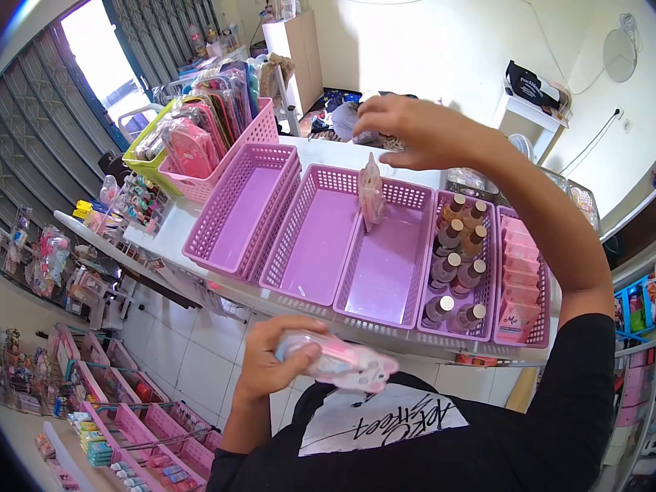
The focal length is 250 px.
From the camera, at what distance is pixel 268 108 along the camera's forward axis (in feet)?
1.603

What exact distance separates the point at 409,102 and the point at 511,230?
0.299 metres

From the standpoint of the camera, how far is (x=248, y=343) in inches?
10.12

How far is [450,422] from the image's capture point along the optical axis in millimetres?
204

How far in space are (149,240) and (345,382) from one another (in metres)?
0.549

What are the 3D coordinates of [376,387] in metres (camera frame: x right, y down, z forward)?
(0.059, 0.179, 0.279)

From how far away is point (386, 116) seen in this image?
245mm

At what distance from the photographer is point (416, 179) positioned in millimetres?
499

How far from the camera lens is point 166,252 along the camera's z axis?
1.611 feet

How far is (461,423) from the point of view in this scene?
198mm

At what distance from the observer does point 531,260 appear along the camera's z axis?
0.332m

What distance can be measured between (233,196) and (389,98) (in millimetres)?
332

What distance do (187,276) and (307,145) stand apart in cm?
68.1

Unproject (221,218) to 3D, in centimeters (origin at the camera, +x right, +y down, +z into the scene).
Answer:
(-19.5, -5.0, 43.4)

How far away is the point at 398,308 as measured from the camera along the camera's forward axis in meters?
0.396

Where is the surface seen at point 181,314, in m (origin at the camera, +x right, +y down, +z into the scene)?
(-1.030, 0.480, 1.514)
